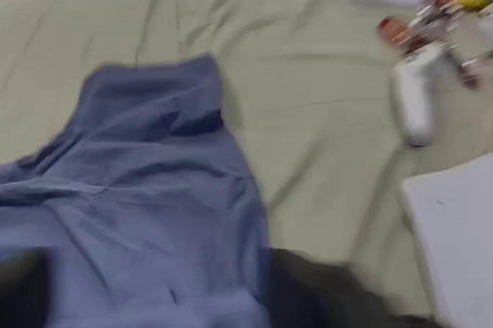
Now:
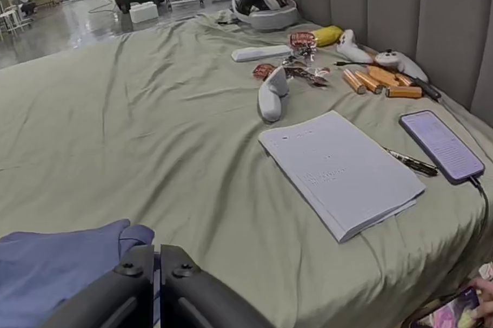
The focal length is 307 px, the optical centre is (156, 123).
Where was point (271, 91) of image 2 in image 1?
[422, 88]
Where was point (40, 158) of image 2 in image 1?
[28, 132]
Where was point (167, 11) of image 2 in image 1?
out of view
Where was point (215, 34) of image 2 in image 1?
out of view
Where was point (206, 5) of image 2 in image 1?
out of view
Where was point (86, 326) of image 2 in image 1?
on the gripper
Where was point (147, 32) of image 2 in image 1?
out of view
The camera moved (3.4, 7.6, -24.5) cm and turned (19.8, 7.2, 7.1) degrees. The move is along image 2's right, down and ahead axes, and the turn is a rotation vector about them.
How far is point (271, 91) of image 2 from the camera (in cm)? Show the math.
Same point in image 1: (422, 88)
Lens distortion: too large to triangulate
Depth by eye ≈ 52.1 cm
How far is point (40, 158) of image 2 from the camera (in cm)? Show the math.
Same point in image 1: (28, 132)
Lens distortion: too large to triangulate
Depth by eye ≈ 53.3 cm
